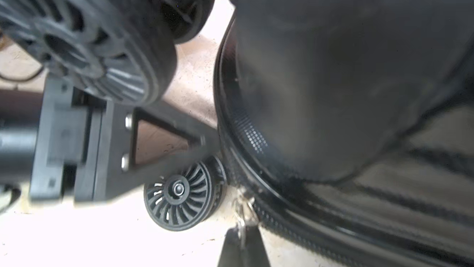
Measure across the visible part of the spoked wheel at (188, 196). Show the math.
Real size ~ 6.6 cm
Edges: (149, 214), (224, 182)
Size in pixels = sqrt((224 - 149)**2 + (214 - 182)**2) = 82 px
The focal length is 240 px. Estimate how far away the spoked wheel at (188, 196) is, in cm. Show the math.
Distance = focal length * real size / size in pixels = 240 * 6.6 / 82 = 19.3 cm
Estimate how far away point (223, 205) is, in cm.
21.0
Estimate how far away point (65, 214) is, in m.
0.209
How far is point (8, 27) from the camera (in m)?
0.069
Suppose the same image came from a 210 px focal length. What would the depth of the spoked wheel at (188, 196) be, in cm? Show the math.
Distance = focal length * real size / size in pixels = 210 * 6.6 / 82 = 16.9 cm
